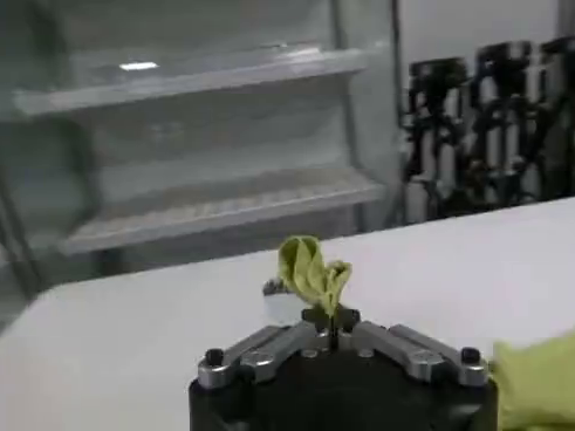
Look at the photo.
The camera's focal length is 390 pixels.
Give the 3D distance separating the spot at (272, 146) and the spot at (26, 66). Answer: 75.1 centimetres
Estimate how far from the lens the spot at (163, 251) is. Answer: 143.3 centimetres
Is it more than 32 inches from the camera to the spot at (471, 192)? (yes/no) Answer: Yes
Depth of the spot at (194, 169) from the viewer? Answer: 139.5 centimetres
